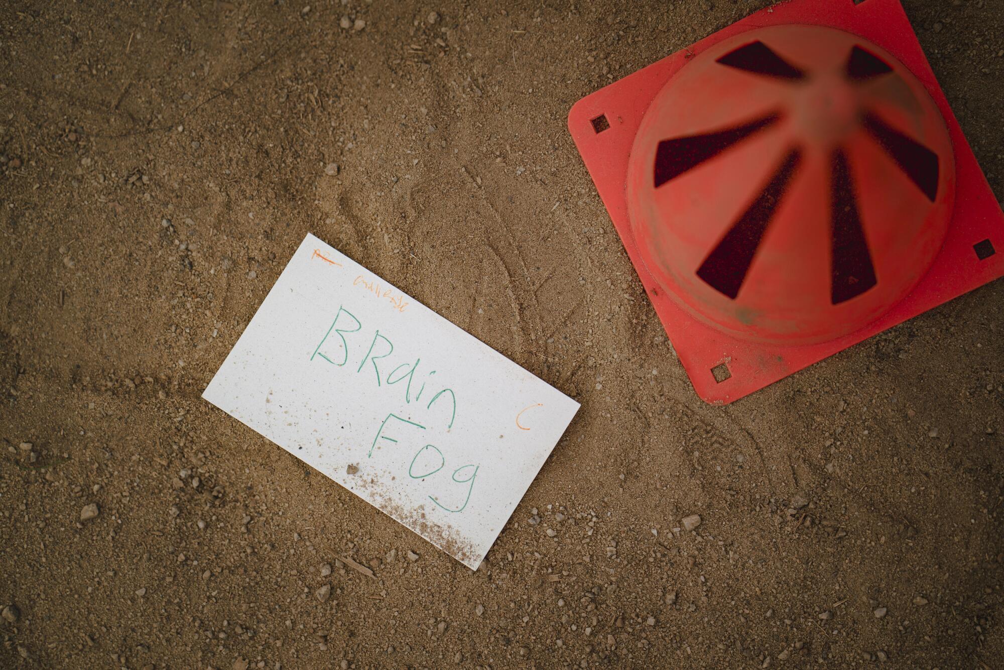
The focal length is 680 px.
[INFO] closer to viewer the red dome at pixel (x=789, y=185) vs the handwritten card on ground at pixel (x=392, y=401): red dome
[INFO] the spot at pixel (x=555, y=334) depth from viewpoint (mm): 280
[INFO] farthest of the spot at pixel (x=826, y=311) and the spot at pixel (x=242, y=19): spot at pixel (x=242, y=19)
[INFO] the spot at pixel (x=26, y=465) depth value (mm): 288
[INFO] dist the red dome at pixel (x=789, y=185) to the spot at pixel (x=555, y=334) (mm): 107
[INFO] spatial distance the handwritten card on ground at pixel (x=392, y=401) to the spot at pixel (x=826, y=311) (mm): 171
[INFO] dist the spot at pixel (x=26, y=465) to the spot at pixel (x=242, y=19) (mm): 208
